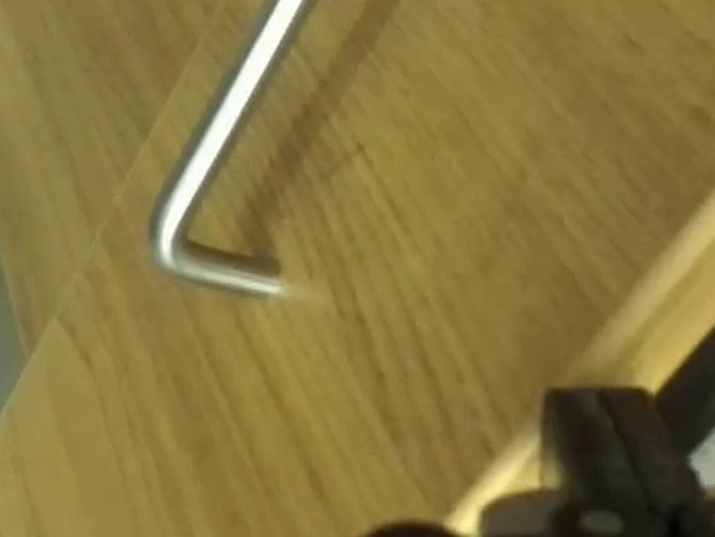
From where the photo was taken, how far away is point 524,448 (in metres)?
0.182

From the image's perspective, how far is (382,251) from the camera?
21.9cm

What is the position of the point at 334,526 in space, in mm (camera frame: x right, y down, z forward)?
(-4, 46, 213)

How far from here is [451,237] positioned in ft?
0.670

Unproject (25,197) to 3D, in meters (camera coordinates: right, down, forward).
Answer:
(-0.139, -0.030, 0.511)

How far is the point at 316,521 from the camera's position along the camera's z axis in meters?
0.218

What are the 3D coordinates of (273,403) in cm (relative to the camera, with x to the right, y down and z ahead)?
(-1.6, 2.7, 23.5)

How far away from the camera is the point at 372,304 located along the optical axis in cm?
21.7

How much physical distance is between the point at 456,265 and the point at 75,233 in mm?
287

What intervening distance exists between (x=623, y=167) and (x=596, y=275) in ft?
0.053

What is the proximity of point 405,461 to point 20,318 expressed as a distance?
1.054 ft

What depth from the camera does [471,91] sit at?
207mm

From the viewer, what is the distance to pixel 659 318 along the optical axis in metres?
0.172

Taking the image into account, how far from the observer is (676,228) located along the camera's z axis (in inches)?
6.63

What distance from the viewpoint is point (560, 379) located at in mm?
180
